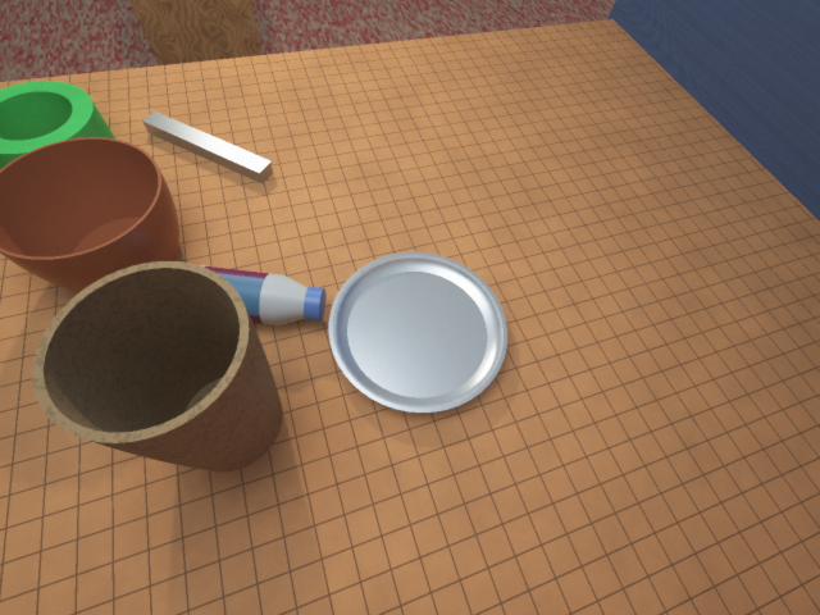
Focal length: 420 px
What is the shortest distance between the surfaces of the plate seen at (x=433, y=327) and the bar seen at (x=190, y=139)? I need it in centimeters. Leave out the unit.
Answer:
16.4
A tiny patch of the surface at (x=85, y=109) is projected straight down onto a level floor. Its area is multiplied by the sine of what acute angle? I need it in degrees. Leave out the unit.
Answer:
88
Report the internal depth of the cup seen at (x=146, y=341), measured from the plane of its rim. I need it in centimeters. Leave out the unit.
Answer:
14.2
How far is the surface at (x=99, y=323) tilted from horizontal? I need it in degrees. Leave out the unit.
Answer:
88
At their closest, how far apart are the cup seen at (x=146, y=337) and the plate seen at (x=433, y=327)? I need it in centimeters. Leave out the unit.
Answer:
5.2
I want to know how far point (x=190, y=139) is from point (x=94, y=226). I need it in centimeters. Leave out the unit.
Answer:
13.7
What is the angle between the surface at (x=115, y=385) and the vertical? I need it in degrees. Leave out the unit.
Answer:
3
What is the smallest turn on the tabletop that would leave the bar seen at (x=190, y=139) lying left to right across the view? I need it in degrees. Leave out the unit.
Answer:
26
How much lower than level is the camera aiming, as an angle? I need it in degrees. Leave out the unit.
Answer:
60
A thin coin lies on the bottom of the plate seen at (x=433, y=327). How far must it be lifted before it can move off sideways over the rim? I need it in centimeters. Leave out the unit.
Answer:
1.1
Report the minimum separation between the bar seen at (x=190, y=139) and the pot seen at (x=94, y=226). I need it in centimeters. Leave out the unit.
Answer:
8.5
